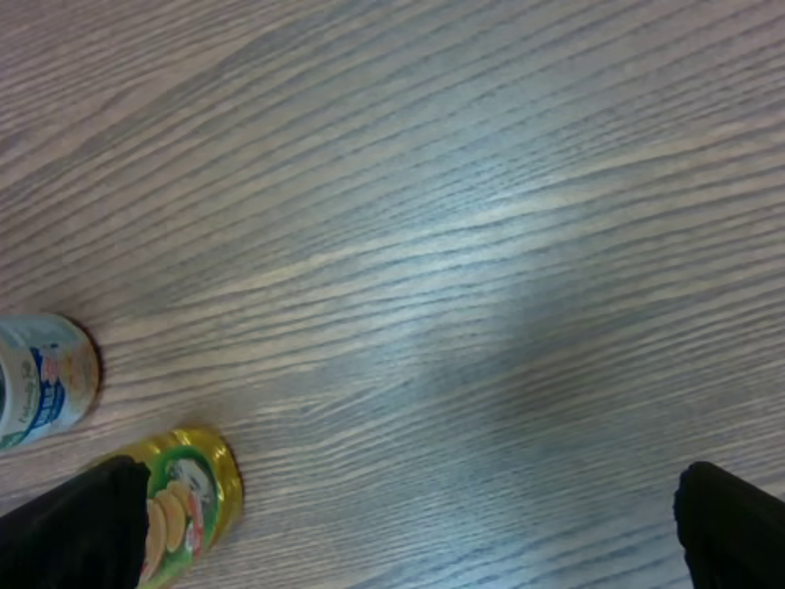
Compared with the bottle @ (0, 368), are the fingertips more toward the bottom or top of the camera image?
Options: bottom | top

bottom

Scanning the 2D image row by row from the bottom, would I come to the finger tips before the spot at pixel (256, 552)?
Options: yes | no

no

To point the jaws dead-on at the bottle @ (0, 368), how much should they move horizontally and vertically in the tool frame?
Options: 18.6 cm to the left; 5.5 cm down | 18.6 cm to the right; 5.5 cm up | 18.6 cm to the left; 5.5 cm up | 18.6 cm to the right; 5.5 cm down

18.6 cm to the left; 5.5 cm down

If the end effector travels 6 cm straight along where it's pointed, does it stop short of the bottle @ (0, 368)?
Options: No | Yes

Yes

